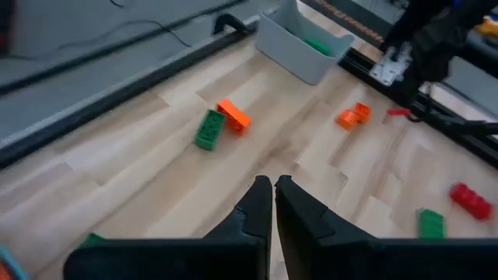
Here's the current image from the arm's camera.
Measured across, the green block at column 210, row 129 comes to 3.5 centimeters.
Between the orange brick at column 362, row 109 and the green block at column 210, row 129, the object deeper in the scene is the orange brick.
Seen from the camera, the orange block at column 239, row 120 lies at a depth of 40.8 centimeters.
